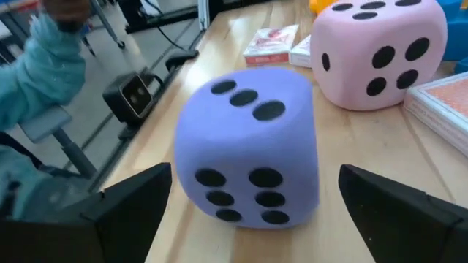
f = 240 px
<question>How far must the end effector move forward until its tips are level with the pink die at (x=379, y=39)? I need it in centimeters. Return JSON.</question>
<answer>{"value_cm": 8.7}</answer>
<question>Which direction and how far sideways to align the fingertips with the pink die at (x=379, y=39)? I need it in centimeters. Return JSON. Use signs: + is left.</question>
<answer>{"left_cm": -9.3}</answer>
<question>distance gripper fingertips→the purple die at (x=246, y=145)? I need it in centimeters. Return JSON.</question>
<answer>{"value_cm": 1.6}</answer>
